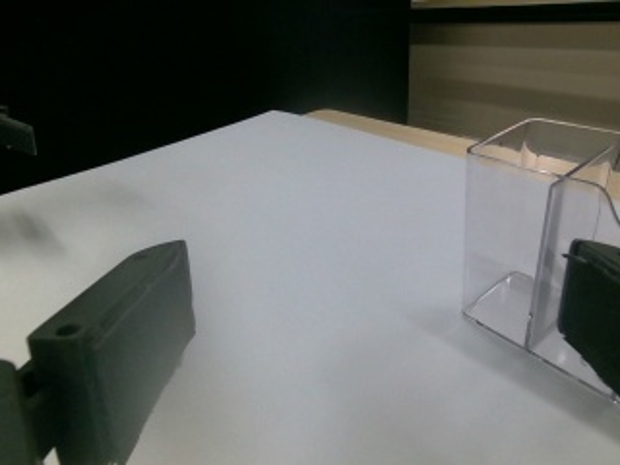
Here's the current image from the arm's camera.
Relative to the box located at [549, 241], the spot at [417, 274] is further back by 104 mm.
From the lens, the spot at [502, 380] is about 194 mm away.
The estimated depth of the spot at [613, 256] from the camera is 78 mm.
In the depth comparison of the spot at [597, 380] and the spot at [467, 338], the closer one is the spot at [597, 380].
The z-distance from the camera to the spot at [159, 295] is 82 mm.
The camera's distance to the spot at [268, 210] comes out to 389 mm.
The straight-line distance between the spot at [597, 380] and the box located at [549, 241] is 68 mm.
